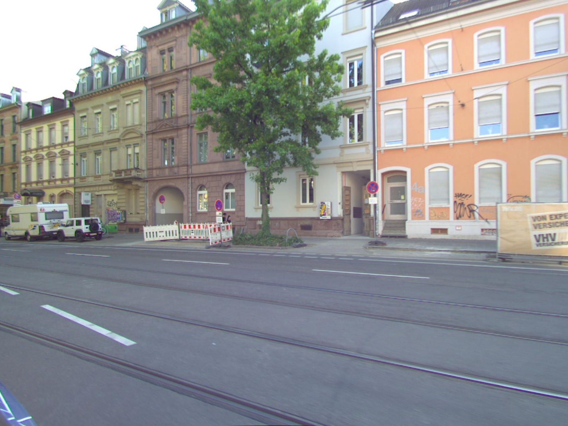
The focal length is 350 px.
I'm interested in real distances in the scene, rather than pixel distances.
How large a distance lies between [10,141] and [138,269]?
4268cm

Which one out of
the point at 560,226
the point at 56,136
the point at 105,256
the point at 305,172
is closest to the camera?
the point at 560,226

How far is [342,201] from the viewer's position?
848 inches

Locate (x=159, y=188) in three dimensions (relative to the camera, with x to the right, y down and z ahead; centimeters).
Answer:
(-1021, -195, 2889)

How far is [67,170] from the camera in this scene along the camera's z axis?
3541cm

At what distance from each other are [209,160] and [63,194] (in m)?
19.8

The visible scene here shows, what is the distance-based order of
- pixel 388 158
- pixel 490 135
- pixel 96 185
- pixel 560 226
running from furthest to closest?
pixel 96 185 > pixel 388 158 > pixel 490 135 > pixel 560 226

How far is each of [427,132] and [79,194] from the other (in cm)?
3197

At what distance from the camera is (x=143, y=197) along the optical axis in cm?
2961

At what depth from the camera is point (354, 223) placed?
23594 millimetres

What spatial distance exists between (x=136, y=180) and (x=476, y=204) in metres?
24.4

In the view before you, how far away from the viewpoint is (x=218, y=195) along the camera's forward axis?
1016 inches

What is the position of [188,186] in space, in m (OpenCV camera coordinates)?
(-7.38, -2.00, 27.31)

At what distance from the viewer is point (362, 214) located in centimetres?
2525

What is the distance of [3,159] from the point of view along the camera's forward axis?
4214 centimetres

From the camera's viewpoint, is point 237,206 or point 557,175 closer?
point 557,175

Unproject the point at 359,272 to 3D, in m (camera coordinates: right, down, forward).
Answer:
(2.05, 1.58, 9.68)

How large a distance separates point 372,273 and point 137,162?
2926cm

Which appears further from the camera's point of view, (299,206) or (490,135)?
(299,206)

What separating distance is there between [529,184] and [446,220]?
12.8ft

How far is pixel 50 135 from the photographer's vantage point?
1472 inches

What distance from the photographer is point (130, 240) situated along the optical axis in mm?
25555

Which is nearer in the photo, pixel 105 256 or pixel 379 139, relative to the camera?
pixel 105 256
